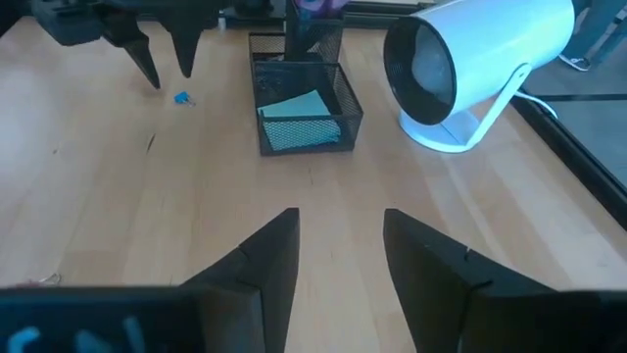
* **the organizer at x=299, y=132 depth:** 12.8 inches
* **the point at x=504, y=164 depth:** 14.4 inches
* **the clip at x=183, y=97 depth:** 15.1 inches
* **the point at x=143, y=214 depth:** 10.8 inches
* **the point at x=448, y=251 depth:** 2.8 inches
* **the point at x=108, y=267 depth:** 9.5 inches
